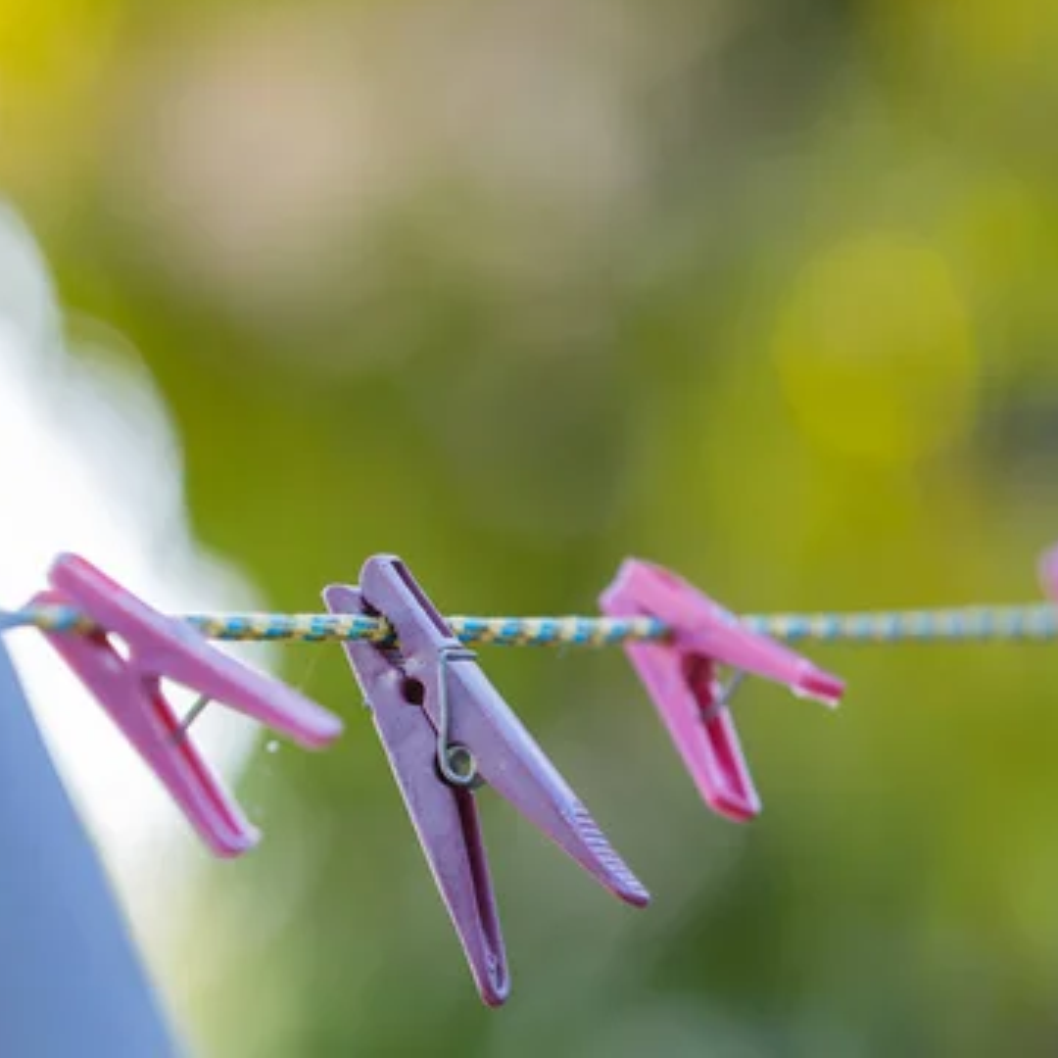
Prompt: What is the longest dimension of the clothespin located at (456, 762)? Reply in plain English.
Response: Lengthwise, the clothespin located at (456, 762) comes in at around 71 millimeters.

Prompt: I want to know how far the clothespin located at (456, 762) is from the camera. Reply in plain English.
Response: The clothespin located at (456, 762) sits 560 millimeters from the camera.

